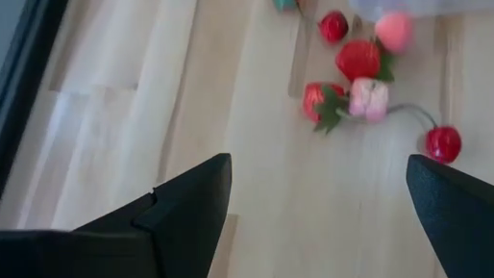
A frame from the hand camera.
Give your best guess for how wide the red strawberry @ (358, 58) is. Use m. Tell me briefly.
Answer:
Just about 0.032m.
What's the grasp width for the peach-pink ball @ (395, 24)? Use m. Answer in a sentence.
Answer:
My estimate is 0.027m.
